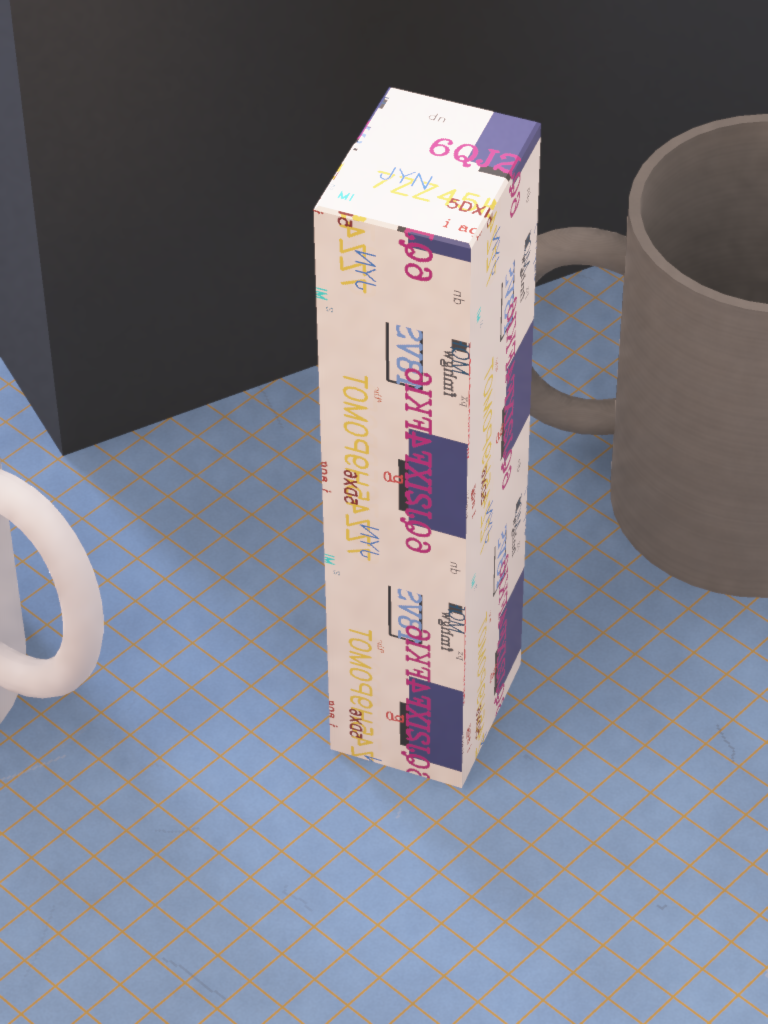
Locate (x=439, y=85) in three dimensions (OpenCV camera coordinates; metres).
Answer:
(0.015, -0.118, 0.850)

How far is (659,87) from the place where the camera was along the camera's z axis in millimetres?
893

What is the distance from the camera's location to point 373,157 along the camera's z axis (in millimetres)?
678

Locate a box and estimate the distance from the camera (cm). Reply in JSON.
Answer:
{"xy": [425, 426], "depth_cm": 70.1}

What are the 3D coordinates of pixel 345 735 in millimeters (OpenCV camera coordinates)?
(-10, 58, 793)

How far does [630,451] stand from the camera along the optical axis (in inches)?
32.64

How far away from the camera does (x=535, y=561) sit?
2.775 ft

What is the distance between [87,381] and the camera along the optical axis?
0.861 meters

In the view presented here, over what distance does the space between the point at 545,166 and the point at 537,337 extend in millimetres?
52

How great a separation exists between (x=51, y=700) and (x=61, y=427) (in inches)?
3.64

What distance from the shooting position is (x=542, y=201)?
0.901 metres

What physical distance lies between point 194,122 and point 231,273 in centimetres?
5.8

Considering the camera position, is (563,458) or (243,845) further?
(563,458)

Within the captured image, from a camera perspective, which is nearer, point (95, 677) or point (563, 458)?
point (95, 677)

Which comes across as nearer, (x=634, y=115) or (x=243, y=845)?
(x=243, y=845)

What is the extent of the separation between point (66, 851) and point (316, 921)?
67 mm

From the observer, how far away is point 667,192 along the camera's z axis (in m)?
0.815

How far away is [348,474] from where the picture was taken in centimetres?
72.2
